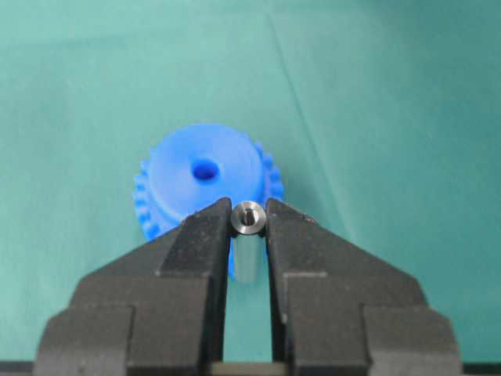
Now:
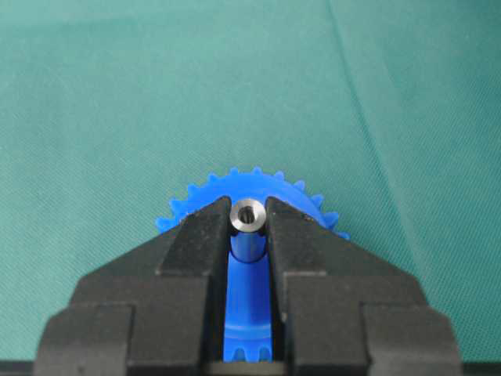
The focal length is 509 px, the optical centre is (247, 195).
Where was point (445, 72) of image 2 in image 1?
[360, 65]
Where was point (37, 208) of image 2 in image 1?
[49, 171]
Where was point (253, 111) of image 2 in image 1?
[213, 98]
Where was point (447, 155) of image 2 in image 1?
[360, 123]
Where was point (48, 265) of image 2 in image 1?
[58, 209]
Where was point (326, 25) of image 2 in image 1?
[269, 35]
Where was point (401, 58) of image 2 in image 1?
[326, 57]
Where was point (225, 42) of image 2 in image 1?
[191, 50]
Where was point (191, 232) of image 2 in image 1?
on the gripper
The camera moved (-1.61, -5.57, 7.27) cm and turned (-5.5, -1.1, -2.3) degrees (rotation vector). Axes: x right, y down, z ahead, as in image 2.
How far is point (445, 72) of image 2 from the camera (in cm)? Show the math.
In image 1: (360, 65)
Lens distortion: small
Without the rotation = (360, 65) rotated by (5.5, 1.1, 2.3) degrees = (380, 16)
Shift in x = 380 - 445 = -65 px
Pixels from centre = 380 - 247 = 133 px
Depth = (focal length · move right - pixels from centre · move ahead) / shift = (509 · (-1.61) - 133 · 7.27) / (-65) = (-819.49 - 966.91) / (-65) = -1786.4 / (-65) = 27.5 cm
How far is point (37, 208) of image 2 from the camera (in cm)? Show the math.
In image 1: (49, 171)
Lens distortion: small
Without the rotation = (49, 171) rotated by (5.5, 1.1, 2.3) degrees = (60, 114)
Shift in y = 114 - 208 = -94 px
Pixels from centre = 114 - 195 = -81 px
Depth = (focal length · move down - pixels from centre · move ahead) / shift = (509 · (-5.57) - (-81) · 7.27) / (-94) = (-2835.13 - (-588.87)) / (-94) = -2246.26 / (-94) = 23.9 cm
